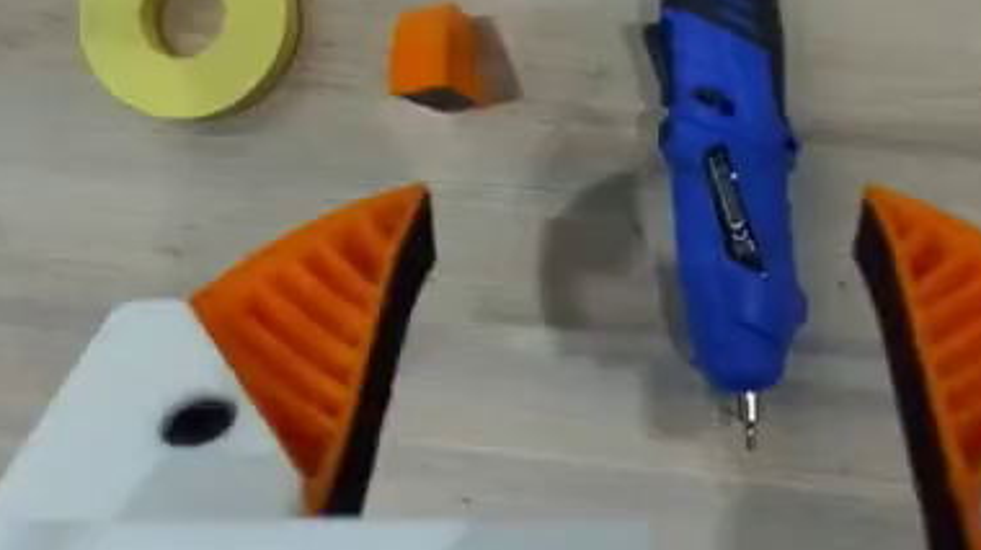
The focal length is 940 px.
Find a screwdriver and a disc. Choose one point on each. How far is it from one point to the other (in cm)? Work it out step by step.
Screwdriver: at (716, 143), depth: about 37.1 cm
Disc: at (184, 14), depth: about 41.6 cm
Difference across the image: about 23.7 cm
Depth difference = 41.6 - 37.1 = 4.5 cm
Distance = sqrt(difference across the image^2 + depth difference^2) = sqrt(23.7^2 + 4.5^2) = 24.1 cm
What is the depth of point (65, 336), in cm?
41.6
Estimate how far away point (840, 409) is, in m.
0.407
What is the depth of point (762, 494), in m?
0.407
